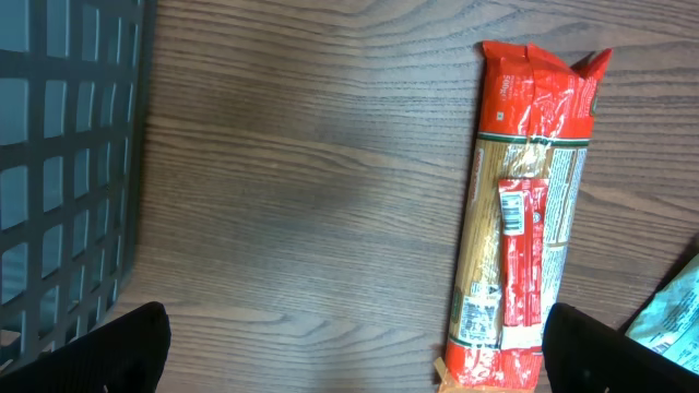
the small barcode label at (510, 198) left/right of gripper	right
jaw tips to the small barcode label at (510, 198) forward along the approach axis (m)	0.160
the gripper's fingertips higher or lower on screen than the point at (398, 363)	higher
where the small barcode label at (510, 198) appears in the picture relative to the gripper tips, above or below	above
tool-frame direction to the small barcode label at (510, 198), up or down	down
